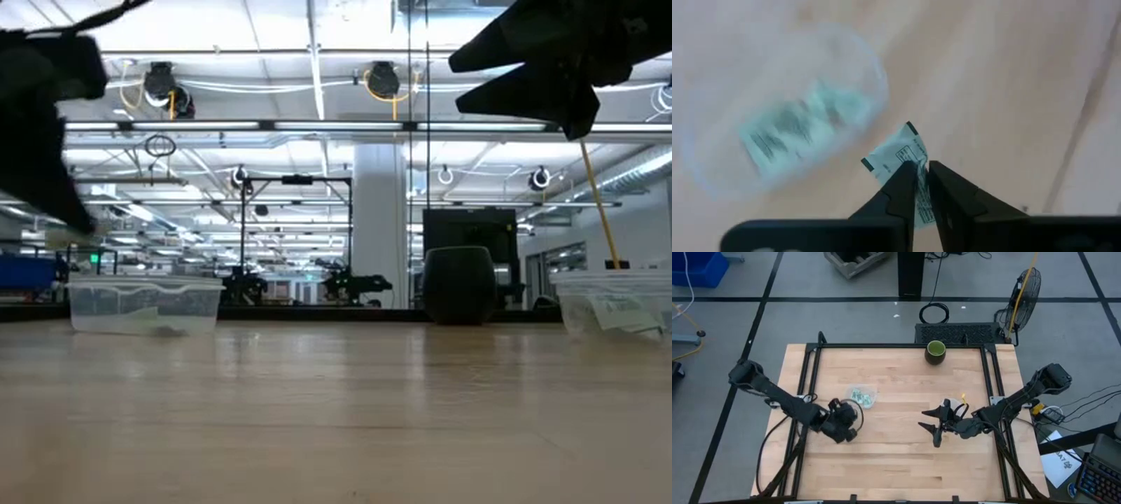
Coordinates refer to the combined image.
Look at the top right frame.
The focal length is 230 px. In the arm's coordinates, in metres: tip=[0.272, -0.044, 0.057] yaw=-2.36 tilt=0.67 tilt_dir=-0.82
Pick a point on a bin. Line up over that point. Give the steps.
Bin: at (777, 112)
Spot straight below the gripper: (909, 181)
Error right in the image ≈ -0.114 m
Error up in the image ≈ 0.060 m
Image right, in the arm's axes = (cos(yaw), sin(yaw)) = (cos(-2.36), sin(-2.36)) = (-0.710, -0.704)
Image up, in the arm's axes = (-sin(yaw), cos(yaw)) = (0.704, -0.710)
Move = error right × image right + error up × image up = -0.114 × (-0.710, -0.704) + 0.060 × (0.704, -0.710) = (0.123, 0.038) m
Target = tip + move = (0.272, -0.044) + (0.123, 0.038) = (0.395, -0.006) m
Length of the move = √(0.123² + 0.038²) = 0.129 m
Lined up before the move (within 0.02 m)? 0.129 ≥ 0.02, so no
